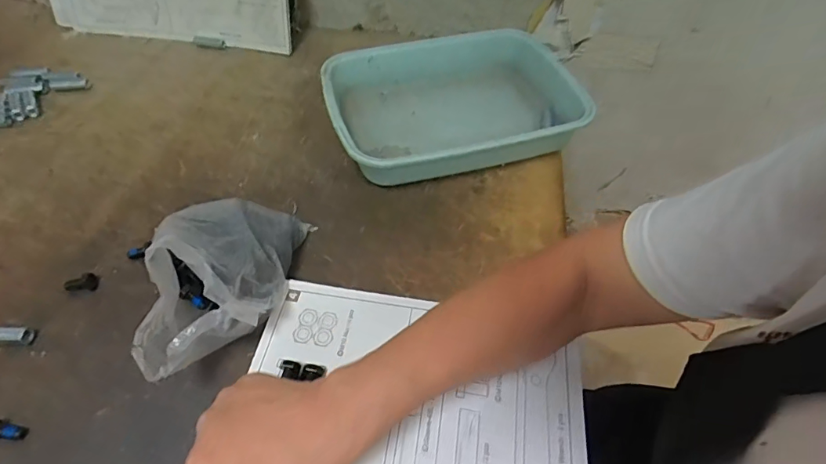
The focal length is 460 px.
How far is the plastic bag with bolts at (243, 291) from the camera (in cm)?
39.8
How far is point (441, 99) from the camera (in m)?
0.57
